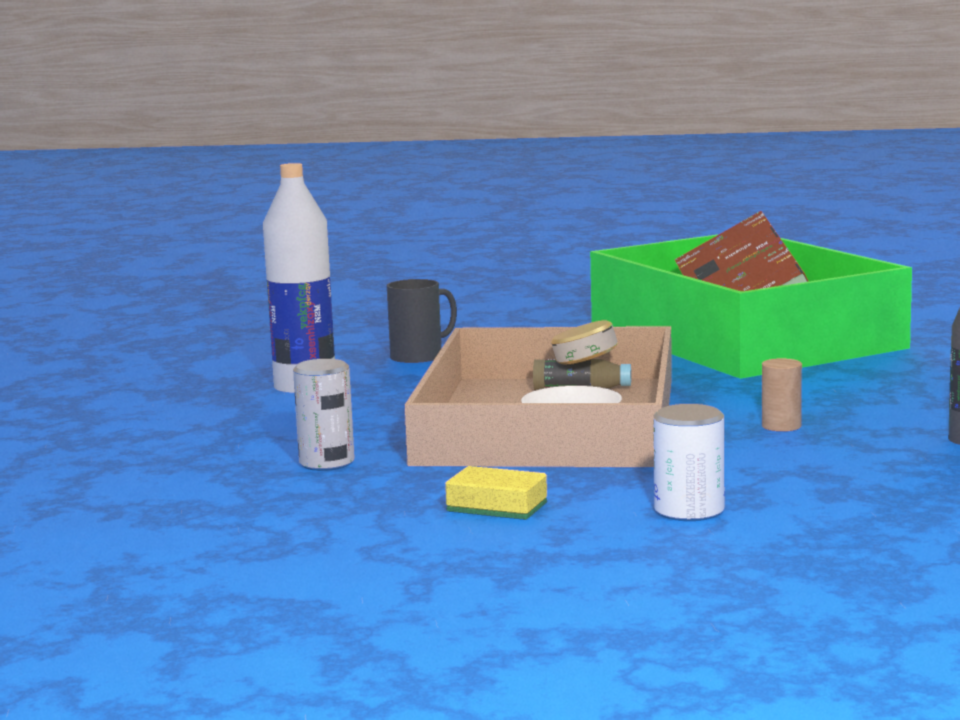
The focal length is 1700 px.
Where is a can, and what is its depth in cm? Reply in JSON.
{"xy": [323, 414], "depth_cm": 199.1}
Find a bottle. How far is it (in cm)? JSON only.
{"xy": [297, 278], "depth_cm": 232.7}
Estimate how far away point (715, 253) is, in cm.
258.8
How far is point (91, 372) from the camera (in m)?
2.52
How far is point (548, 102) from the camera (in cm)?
518.2
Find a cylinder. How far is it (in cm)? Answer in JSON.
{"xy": [781, 394], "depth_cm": 208.6}
